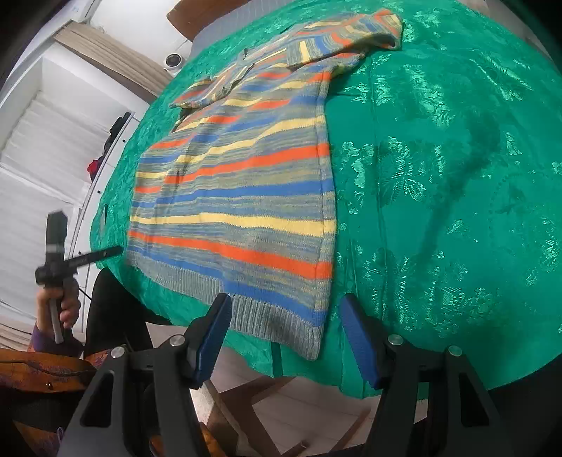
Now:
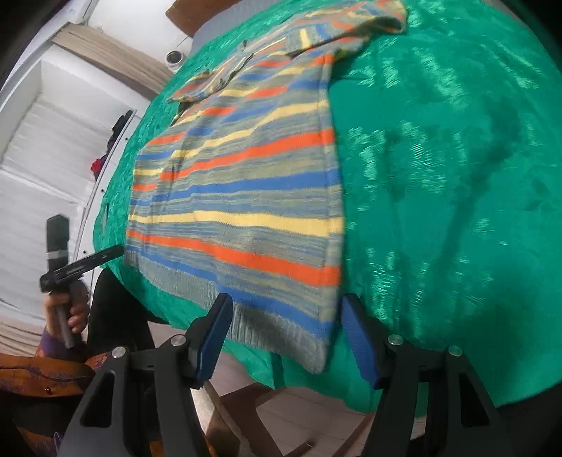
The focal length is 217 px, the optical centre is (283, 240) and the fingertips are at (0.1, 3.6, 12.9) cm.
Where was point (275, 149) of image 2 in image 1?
[277, 159]
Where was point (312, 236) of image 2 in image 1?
[308, 236]
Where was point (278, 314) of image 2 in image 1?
[278, 305]
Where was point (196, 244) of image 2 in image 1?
[202, 244]
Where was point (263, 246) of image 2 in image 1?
[265, 245]
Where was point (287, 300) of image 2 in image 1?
[286, 292]
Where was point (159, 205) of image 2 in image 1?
[164, 207]
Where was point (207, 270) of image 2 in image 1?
[212, 268]
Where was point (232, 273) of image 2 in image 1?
[237, 269]
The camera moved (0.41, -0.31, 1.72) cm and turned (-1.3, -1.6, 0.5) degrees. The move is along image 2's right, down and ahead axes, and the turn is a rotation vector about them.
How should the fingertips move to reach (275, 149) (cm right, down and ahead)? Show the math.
Same point in image 1: (277, 159)
Lens distortion: small
Corrected for the turn = (277, 159) rotated by (1.3, 1.6, -0.5) degrees = (282, 153)
Disparity in x = 282 − 275 = 7 px, too small to triangulate
Depth by eye ≈ 13.9 cm
Right of the camera ≈ -0.6 cm
Down from the camera ≈ -6.2 cm
Offset = (right, down, depth) − fingertips = (-0.6, -6.2, 13.9) − (0.1, 3.6, 12.9) = (-0.7, -9.8, 1.0) cm
If I closed now, would that point be between the fingertips? no
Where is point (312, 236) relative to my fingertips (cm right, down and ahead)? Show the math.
Same point in image 1: (308, 236)
Lens distortion: small
Corrected for the turn = (308, 236) rotated by (1.3, 1.6, -0.5) degrees = (314, 231)
Disparity in y = 231 − 236 = -5 px, too small to triangulate
Depth by eye ≈ 11.1 cm
Right of the camera = (x − centre x) × depth ÷ focal length = (312 − 283) × 11.1 ÷ 217 = 1.5 cm
Down from the camera = (y − centre y) × depth ÷ focal length = (236 − 240) × 11.1 ÷ 217 = -0.2 cm
Offset = (right, down, depth) − fingertips = (1.5, -0.2, 11.1) − (0.1, 3.6, 12.9) = (1.4, -3.8, -1.8) cm
If I closed now, would that point be between the fingertips? no
